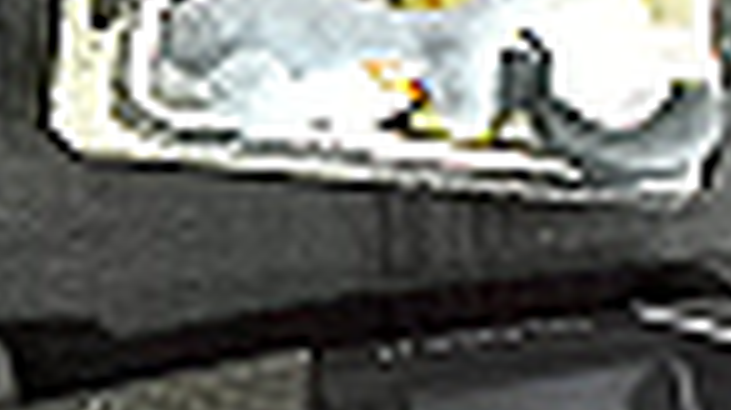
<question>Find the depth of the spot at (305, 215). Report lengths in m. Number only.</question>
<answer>0.661</answer>
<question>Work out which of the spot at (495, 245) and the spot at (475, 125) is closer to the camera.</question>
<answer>spot at (475, 125)</answer>
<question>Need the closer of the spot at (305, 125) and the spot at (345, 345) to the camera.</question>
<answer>spot at (305, 125)</answer>
